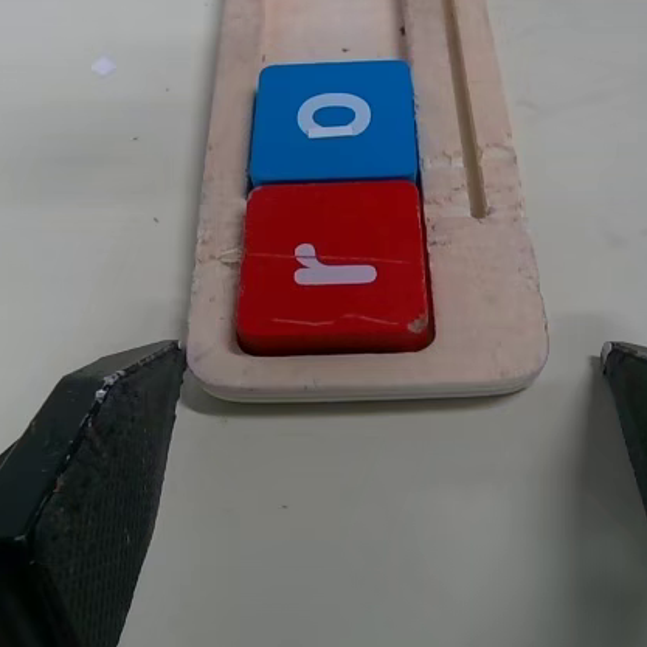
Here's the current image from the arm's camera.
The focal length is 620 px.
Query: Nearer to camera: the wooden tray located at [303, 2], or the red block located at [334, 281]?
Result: The red block
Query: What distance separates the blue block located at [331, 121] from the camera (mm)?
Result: 112 millimeters
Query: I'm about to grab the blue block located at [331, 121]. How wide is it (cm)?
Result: 2.9 centimeters
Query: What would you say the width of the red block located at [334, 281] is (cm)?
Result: 2.9 centimeters
